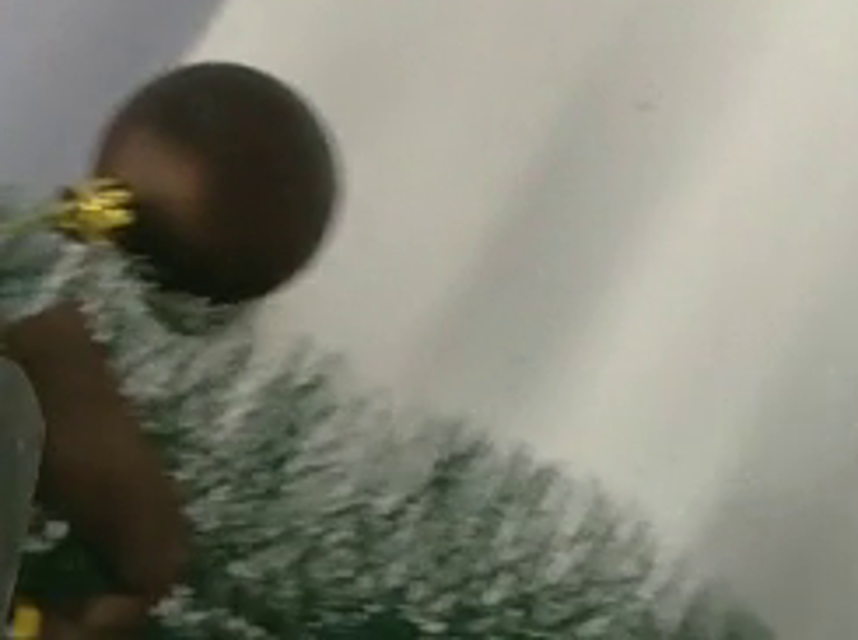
**What's the actual width across the dark brown bauble at (222, 155)? Round it.**
About 5 centimeters across.

